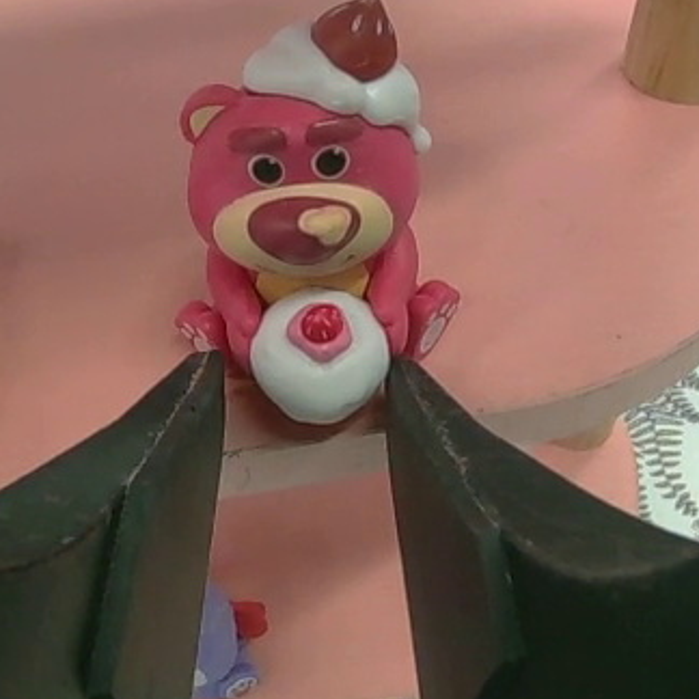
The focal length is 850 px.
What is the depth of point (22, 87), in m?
0.226
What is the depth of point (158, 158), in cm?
20.2
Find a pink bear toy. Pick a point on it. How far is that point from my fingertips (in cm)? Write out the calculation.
Where the fingertips would meet: at (303, 375), depth ≈ 14.9 cm
Pink bear toy: at (307, 152), depth ≈ 12.2 cm
Ahead = object depth - fingertip depth = 12.2 - 14.9 = -2.7 cm
Right of the fingertips ≈ 0.1 cm
Down from the fingertips ≈ -3.5 cm
Distance = sqrt(ahead^2 + right^2 + down^2) = sqrt((-2.7)^2 + 0.1^2 + (-3.5)^2) = 4.4 cm
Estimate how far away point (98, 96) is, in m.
0.221
